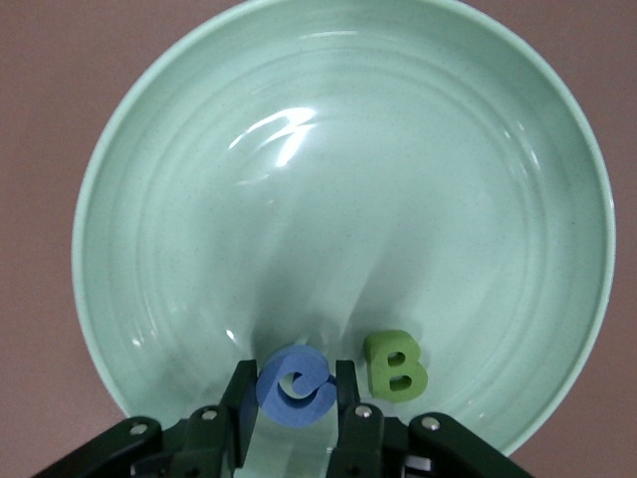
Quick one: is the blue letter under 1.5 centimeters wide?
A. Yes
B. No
B. No
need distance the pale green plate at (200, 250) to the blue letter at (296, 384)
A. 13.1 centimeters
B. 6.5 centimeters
B. 6.5 centimeters
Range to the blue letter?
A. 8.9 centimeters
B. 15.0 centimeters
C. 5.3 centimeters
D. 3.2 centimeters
B. 15.0 centimeters
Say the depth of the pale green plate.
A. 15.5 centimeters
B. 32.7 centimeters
A. 15.5 centimeters
